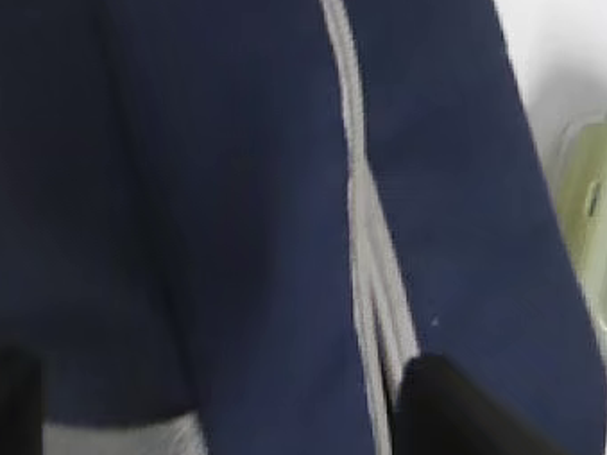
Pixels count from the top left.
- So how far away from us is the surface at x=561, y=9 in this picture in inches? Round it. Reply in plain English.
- Somewhere near 19 inches.
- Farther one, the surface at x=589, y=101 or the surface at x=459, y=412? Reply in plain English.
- I think the surface at x=589, y=101.
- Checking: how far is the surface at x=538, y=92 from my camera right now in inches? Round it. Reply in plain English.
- Roughly 18 inches from the viewpoint.
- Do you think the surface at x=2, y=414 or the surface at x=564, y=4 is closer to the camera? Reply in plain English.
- That would be the surface at x=2, y=414.
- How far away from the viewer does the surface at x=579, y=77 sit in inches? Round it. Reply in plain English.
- About 19 inches.
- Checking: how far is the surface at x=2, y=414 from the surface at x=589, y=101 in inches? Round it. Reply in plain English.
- ~17 inches
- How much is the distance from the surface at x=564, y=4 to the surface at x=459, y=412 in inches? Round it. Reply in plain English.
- About 16 inches apart.
